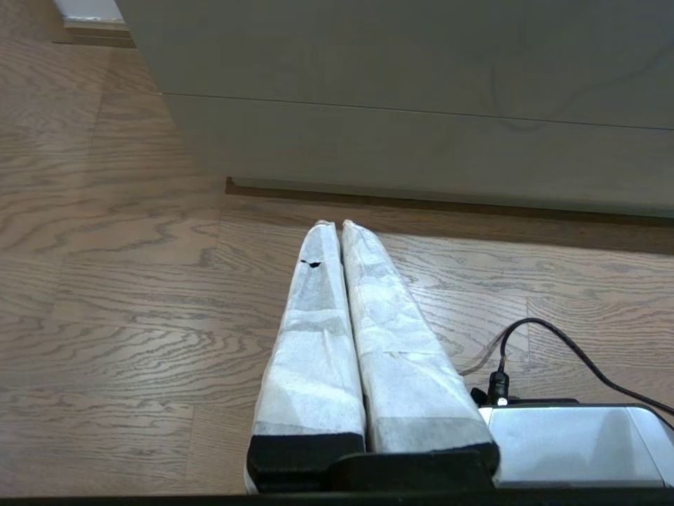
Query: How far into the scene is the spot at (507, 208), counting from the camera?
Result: 98.6 cm
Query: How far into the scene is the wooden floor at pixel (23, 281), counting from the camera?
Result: 85.6 cm
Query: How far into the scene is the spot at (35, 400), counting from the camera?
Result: 79.7 cm
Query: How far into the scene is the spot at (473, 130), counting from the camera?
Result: 66.4 cm
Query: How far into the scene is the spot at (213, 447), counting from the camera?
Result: 80.5 cm
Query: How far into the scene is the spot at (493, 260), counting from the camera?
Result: 95.0 cm
